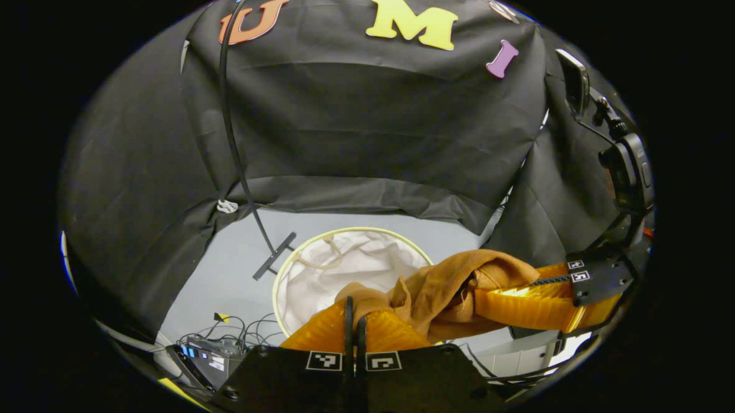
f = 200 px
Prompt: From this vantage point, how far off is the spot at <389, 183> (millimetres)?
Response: About 963 millimetres

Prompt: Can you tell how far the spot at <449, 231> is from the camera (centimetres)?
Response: About 103.7 centimetres

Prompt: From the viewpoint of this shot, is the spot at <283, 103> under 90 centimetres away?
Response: Yes

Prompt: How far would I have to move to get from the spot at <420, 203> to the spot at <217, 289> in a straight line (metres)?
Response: About 1.120 metres

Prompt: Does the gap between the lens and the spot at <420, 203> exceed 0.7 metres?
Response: Yes

